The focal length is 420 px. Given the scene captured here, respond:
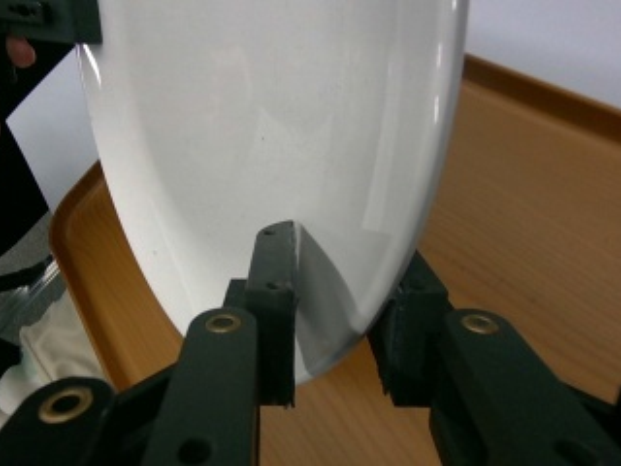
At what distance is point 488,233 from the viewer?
194 millimetres

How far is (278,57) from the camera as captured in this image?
107mm

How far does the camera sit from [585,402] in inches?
2.54

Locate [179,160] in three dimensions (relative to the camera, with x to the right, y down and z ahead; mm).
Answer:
(-54, -30, 171)

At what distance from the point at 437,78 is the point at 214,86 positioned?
0.10m

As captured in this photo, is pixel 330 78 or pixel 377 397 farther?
pixel 377 397

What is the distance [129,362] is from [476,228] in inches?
8.19

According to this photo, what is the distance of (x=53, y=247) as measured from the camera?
0.31 m

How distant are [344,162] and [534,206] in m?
0.14

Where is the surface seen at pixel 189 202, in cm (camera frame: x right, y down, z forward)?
(-4.9, -1.2, 16.9)

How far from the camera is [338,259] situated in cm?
8.9

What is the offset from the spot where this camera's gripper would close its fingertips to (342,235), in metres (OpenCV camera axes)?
(0.003, -0.006, -0.024)

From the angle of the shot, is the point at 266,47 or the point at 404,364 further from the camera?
the point at 266,47

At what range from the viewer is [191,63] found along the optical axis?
158mm

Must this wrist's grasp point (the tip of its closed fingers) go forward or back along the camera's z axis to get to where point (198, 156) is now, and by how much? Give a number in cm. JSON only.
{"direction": "forward", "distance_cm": 5.0}

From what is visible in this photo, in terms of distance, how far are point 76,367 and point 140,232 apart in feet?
0.68

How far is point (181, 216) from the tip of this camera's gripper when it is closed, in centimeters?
8.5

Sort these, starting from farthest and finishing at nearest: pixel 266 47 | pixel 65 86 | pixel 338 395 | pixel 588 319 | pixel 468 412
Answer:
pixel 65 86
pixel 338 395
pixel 588 319
pixel 266 47
pixel 468 412

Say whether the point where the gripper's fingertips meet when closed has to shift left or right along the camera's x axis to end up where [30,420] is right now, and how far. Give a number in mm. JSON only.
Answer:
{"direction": "left", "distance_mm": 40}

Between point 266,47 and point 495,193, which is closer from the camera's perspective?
point 266,47

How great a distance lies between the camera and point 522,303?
17.7 centimetres

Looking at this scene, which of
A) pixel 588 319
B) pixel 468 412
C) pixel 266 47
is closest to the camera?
pixel 468 412

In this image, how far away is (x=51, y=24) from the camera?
0.18m

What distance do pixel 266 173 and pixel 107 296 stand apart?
20.8cm

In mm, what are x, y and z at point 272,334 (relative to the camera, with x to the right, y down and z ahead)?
(-7, 18, 73)

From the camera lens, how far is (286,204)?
0.370 feet

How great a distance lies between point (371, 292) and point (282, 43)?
0.07m
